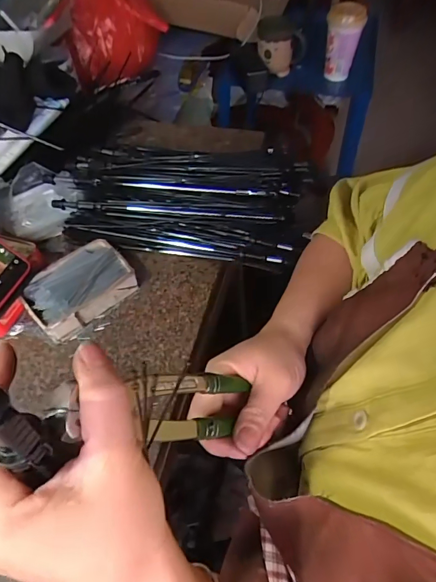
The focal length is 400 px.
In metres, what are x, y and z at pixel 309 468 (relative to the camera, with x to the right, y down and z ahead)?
(0.062, 0.120, 0.273)

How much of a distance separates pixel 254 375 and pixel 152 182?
0.382m

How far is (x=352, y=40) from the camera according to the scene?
852 millimetres

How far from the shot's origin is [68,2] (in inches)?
31.78

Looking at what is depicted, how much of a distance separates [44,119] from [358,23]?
675 millimetres

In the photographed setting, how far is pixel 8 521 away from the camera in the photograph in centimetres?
15.1

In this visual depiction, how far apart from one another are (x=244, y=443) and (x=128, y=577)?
101 millimetres

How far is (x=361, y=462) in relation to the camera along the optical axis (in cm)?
23.7

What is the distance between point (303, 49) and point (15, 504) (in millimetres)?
1055

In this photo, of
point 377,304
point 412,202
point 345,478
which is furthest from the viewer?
point 412,202

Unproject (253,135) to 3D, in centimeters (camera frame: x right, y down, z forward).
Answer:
(6.5, -28.2, 72.5)

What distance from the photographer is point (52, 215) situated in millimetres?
580

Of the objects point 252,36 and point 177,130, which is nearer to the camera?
point 177,130

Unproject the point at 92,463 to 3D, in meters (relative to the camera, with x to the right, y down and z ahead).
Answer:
(-0.050, 0.069, 0.163)

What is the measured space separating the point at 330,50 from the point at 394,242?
0.778 m

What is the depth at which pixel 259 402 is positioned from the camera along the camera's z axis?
26.4 cm

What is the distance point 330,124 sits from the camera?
1.551 metres

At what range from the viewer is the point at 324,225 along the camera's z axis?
41.7cm

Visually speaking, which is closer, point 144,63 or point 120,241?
point 120,241

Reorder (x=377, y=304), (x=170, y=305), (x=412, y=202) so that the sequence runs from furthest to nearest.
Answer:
(x=170, y=305), (x=412, y=202), (x=377, y=304)

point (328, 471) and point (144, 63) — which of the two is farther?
point (144, 63)

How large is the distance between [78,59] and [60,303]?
61.5 centimetres

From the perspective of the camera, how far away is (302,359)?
294 mm
